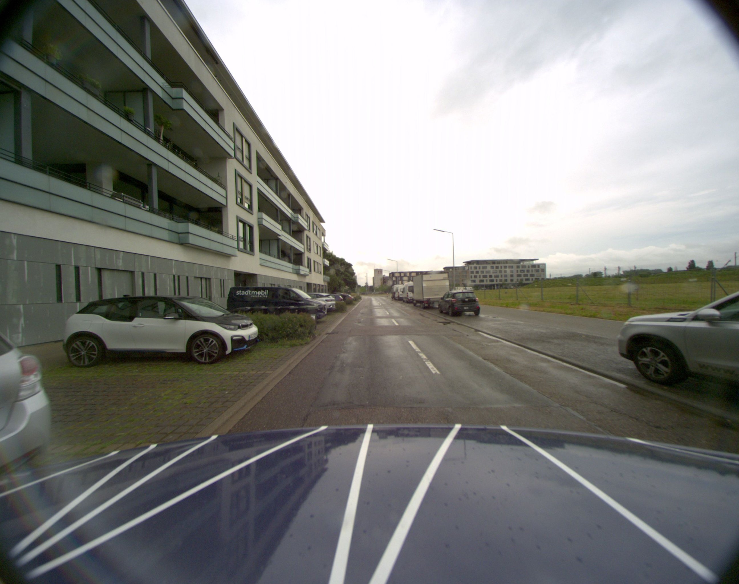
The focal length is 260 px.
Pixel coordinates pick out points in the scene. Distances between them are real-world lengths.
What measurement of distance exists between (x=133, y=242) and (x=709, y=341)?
16.6m

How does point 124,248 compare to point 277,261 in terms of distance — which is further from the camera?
point 277,261

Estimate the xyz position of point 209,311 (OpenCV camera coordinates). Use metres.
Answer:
(-4.43, 0.45, 7.14)

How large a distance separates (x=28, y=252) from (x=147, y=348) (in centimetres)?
602

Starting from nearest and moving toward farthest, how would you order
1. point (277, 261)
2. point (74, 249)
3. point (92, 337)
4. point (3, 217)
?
point (92, 337)
point (3, 217)
point (74, 249)
point (277, 261)

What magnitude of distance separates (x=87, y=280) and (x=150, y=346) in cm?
647

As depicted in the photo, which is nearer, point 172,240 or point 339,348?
point 339,348

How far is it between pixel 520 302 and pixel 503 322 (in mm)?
9735

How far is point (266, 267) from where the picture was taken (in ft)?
81.2

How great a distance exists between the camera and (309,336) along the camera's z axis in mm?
8805

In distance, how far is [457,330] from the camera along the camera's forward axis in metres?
10.7

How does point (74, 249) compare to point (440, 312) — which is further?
point (440, 312)

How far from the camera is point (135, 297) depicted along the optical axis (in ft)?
36.3

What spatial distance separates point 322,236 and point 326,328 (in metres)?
45.2

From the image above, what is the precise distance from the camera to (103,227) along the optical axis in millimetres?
9894

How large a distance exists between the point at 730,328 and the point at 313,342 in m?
8.74

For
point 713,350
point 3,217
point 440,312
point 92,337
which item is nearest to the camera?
point 713,350

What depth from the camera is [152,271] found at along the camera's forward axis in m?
12.0

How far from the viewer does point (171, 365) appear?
21.0ft

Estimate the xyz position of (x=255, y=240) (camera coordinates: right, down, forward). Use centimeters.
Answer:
(-1007, -475, 2256)

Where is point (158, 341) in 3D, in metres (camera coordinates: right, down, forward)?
(-4.69, 1.03, 5.72)

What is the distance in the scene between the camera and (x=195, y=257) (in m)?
14.9

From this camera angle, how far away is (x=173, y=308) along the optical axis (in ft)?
19.7
